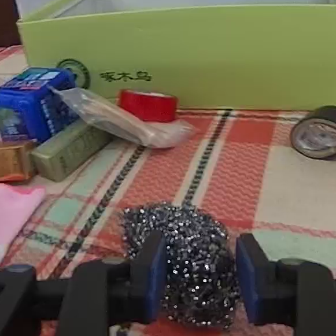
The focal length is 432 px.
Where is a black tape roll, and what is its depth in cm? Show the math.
Position in the image: (323, 133)
Endpoints: (310, 157), (335, 106)
Span in the image = √((335 - 310)² + (157 - 106)²) = 57 px
Physical span ≈ 3.8 cm
Depth = focal length × physical span / span in the image = 432 × 3.8 / 57 = 28.8 cm
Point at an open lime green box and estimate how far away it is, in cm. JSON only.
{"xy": [198, 58], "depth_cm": 33.0}
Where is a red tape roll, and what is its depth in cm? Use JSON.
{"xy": [148, 104], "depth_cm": 31.8}
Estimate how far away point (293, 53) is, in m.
0.311
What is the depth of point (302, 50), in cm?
30.8
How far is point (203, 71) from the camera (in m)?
0.336
